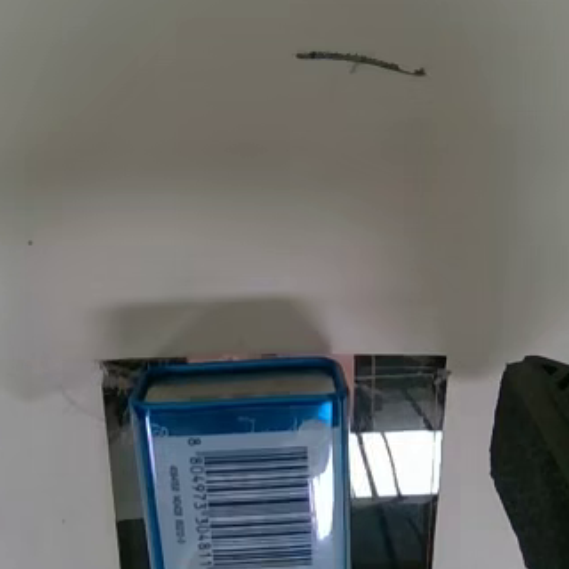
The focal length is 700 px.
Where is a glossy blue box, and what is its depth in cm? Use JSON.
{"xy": [256, 560], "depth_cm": 12.9}
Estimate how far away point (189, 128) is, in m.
0.124
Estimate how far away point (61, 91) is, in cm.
12.1
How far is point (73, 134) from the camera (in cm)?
12.3
